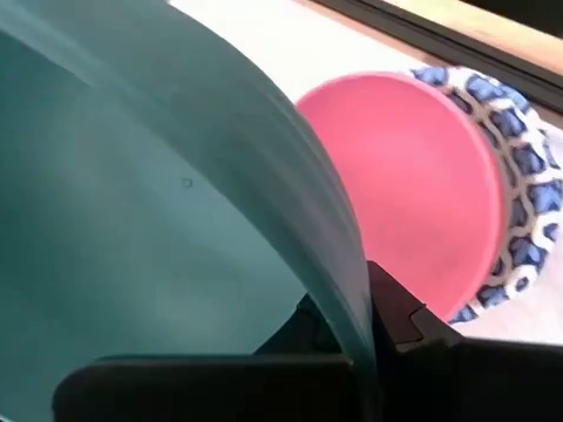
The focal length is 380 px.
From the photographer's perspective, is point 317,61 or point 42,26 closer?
point 42,26

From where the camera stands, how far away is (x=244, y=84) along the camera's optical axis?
7.7 cm

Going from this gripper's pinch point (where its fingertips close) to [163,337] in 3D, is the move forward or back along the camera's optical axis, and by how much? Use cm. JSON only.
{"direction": "forward", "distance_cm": 4.5}

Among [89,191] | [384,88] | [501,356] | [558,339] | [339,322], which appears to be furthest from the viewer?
[558,339]

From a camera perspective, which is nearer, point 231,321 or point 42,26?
point 42,26

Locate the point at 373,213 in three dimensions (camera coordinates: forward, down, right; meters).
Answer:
(0.246, 0.002, 0.061)

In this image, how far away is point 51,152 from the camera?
0.13 m

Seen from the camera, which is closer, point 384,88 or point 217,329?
point 217,329

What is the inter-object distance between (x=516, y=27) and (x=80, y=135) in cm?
31.2

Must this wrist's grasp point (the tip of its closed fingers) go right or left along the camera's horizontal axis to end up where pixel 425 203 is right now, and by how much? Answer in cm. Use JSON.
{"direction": "right", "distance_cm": 7.0}

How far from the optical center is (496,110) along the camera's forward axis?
0.24 m

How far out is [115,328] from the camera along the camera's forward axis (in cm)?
15.3

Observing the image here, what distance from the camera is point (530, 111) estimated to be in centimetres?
22.8

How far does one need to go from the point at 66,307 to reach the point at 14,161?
5.8 cm

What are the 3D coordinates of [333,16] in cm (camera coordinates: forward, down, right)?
(37.8, -19.5, 5.3)

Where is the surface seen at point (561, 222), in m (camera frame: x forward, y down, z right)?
(0.267, 0.008, 0.209)

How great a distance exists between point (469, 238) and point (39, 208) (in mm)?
199

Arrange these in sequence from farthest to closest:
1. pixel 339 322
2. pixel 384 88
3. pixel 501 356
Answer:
pixel 384 88 → pixel 339 322 → pixel 501 356

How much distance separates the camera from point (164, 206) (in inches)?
5.65

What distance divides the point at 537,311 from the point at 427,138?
0.18m

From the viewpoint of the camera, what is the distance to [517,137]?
0.750ft

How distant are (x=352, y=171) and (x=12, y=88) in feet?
0.60

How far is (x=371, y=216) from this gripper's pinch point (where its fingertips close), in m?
0.15

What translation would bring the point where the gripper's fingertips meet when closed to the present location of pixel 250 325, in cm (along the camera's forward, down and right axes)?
(3.6, 2.4, -2.9)

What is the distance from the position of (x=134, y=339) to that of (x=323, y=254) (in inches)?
4.77

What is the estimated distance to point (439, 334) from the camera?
2.44 inches

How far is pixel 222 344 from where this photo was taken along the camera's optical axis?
0.15 meters
